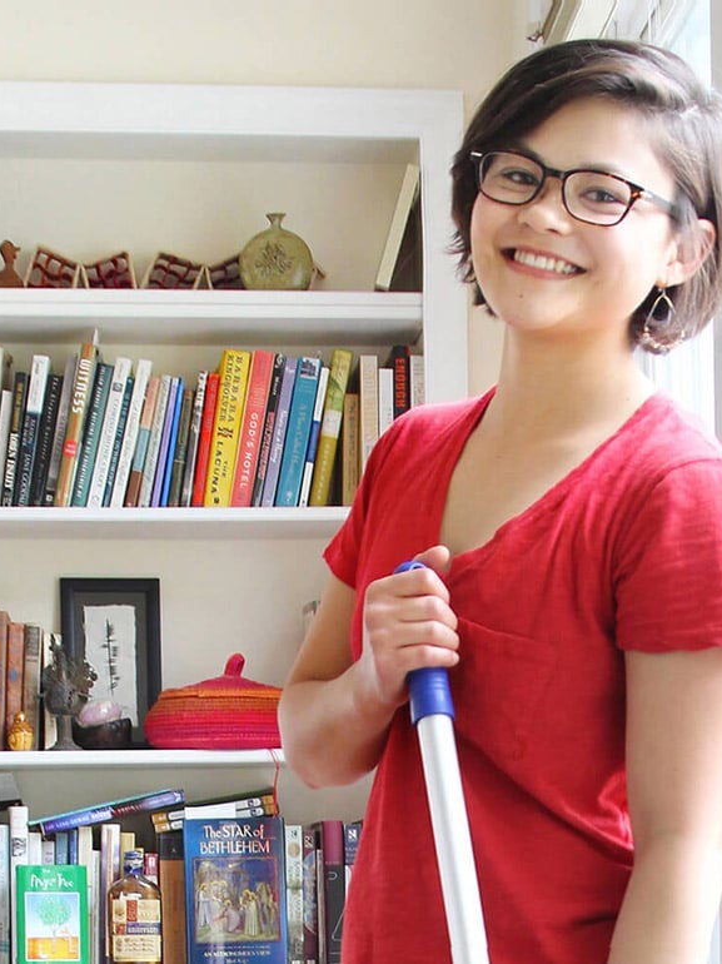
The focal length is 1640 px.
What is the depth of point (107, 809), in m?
2.941
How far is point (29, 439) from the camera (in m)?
2.973
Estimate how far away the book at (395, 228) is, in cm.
302.1
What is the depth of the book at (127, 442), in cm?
298.2
